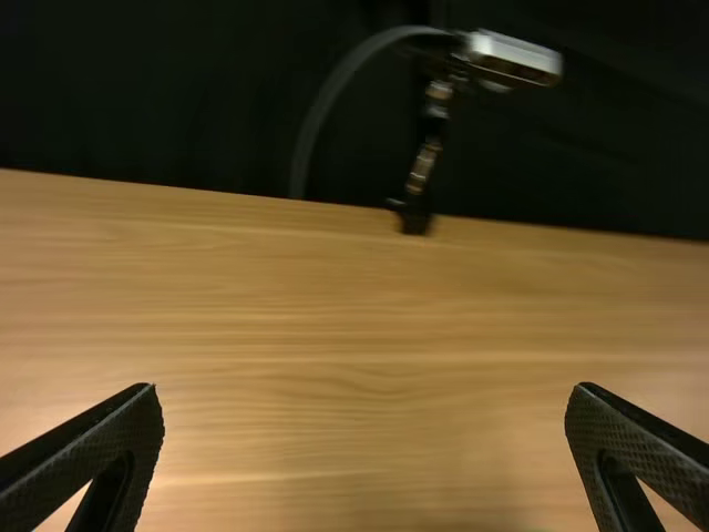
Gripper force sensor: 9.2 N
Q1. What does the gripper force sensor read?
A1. The gripper force sensor reads 9.2 N.

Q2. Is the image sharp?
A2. No, it looks somewhat blurry, especially toward the back.

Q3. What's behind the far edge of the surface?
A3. A black backdrop

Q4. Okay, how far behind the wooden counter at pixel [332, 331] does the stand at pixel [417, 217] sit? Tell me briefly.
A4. Around 12.1 centimetres, I think.

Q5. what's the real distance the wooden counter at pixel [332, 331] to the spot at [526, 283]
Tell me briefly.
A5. Estimated: 28.9 centimetres.

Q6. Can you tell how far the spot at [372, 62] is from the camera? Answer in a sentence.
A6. The depth is 54.9 centimetres.

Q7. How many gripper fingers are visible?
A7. Two gripper fingers are visible.

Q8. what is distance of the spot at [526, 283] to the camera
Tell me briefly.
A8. Approximately 58.6 centimetres.

